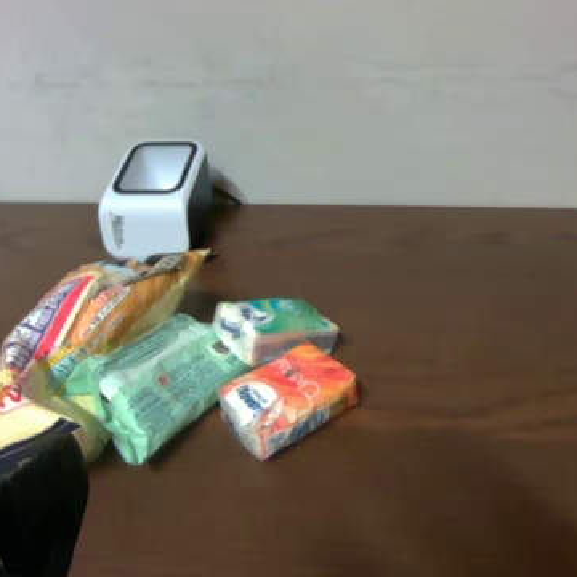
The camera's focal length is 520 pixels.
1. In the real world, how wide is the snack bag at (x=281, y=401)?
[A] 49 mm
[B] 26 mm
[A]
2. Actual length of the snack bag at (x=281, y=401), please.
[A] 112 mm
[B] 50 mm
[C] 75 mm
[C]
3. Looking at this photo, what's the depth of the snack bag at (x=281, y=401)?
[A] 1380 mm
[B] 296 mm
[C] 137 mm
[D] 640 mm
[B]
